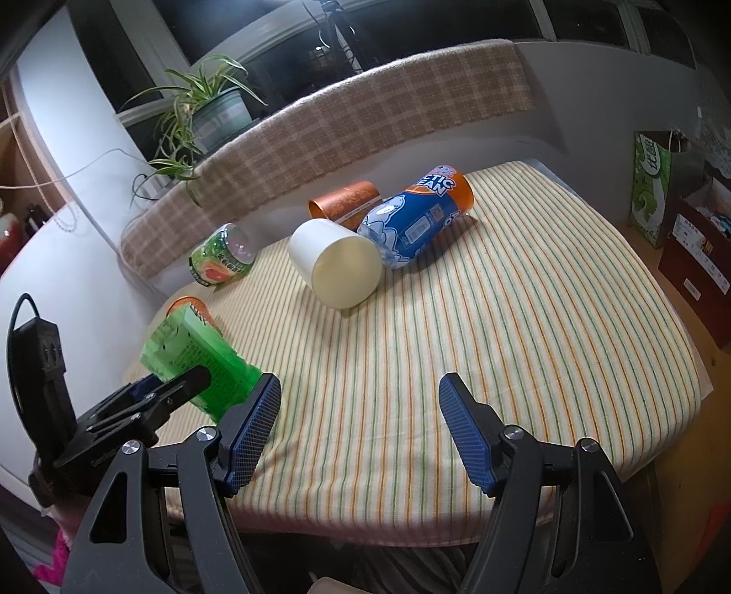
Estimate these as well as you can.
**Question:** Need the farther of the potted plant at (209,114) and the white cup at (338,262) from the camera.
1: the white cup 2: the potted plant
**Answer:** 2: the potted plant

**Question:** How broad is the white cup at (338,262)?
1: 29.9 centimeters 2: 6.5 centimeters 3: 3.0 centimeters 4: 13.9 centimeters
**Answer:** 2: 6.5 centimeters

